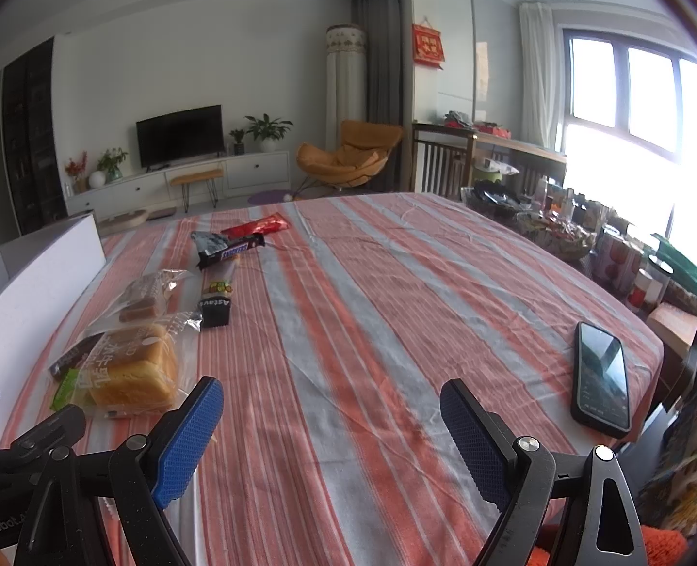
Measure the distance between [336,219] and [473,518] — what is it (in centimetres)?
52.3

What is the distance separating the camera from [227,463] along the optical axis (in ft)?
0.530

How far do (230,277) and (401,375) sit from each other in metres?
0.240

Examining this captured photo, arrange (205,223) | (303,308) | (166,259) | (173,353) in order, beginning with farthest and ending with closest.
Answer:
(205,223), (166,259), (303,308), (173,353)

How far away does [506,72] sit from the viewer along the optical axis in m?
2.339

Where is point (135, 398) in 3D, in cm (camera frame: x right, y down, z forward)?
(-15.6, 8.3, 16.7)

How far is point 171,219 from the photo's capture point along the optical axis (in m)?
2.167

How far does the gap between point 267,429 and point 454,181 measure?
213.2 cm

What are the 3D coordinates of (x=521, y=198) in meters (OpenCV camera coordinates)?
(0.593, -0.293, 0.872)

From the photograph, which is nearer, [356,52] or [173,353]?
[173,353]

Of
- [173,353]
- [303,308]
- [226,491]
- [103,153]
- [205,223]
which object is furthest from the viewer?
[103,153]

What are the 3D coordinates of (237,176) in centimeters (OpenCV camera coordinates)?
(-100.7, -100.4, 252.0)

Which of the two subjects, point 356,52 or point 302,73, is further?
point 302,73

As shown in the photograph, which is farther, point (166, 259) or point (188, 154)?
point (188, 154)

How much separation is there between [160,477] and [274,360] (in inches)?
7.82

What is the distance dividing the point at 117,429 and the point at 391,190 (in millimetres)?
2682

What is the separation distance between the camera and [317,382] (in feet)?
0.757

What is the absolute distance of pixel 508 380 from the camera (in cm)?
23.2

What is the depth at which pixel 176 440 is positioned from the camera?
0.219 ft

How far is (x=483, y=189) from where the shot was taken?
87.3 centimetres

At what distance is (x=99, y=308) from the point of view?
0.298 metres

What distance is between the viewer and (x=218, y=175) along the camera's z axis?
2311 mm

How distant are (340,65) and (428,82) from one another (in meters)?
0.826
